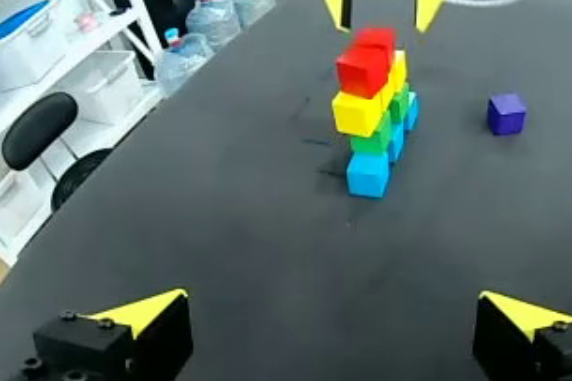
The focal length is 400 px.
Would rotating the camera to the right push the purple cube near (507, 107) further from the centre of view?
no
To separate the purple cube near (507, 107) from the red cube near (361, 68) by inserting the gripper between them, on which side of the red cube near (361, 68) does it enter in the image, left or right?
right
